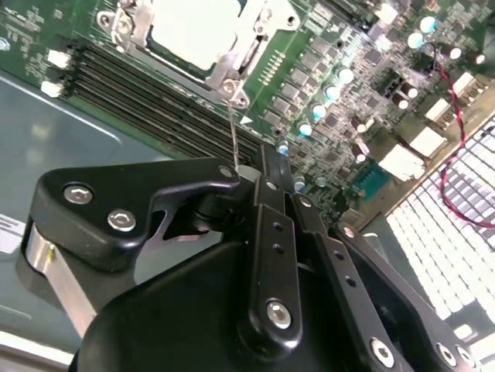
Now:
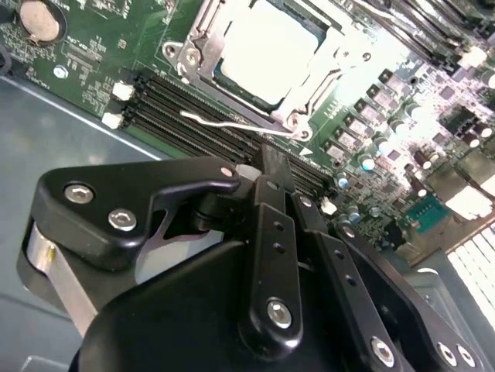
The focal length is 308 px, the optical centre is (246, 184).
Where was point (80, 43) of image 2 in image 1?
[17, 14]
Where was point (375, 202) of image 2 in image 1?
[321, 172]
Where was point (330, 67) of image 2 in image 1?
[256, 31]
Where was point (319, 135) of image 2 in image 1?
[256, 102]
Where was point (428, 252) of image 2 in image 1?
[371, 217]
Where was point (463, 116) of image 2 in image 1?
[391, 78]
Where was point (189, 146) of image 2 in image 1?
[132, 116]
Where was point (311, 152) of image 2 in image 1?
[251, 120]
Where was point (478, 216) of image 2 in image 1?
[412, 177]
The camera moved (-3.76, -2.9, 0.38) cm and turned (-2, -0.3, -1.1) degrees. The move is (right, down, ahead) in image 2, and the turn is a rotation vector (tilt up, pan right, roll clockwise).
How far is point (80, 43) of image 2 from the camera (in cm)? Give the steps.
Match in image 1: (17, 14)
Lens distortion: small
Corrected for the turn = (17, 14) rotated by (2, 0.3, 1.1) degrees = (18, -4)
Shift in x = 18 - 80 = -62 px
Pixels from centre = 18 - 246 = -228 px
Depth = (focal length * move right - pixels from centre * move ahead) / shift = (308 * (-3.76) - (-228) * 0.38) / (-62) = (-1158.08 - (-86.64)) / (-62) = -1071.44 / (-62) = 17.3 cm
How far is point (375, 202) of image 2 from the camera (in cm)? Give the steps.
Match in image 1: (321, 172)
Lens distortion: small
Corrected for the turn = (321, 172) rotated by (2, 0.3, 1.1) degrees = (323, 163)
Shift in x = 323 - 375 = -52 px
Pixels from centre = 323 - 246 = 77 px
Depth = (focal length * move right - pixels from centre * move ahead) / shift = (308 * (-3.76) - 77 * 0.38) / (-52) = (-1158.08 - 29.26) / (-52) = -1187.34 / (-52) = 22.8 cm
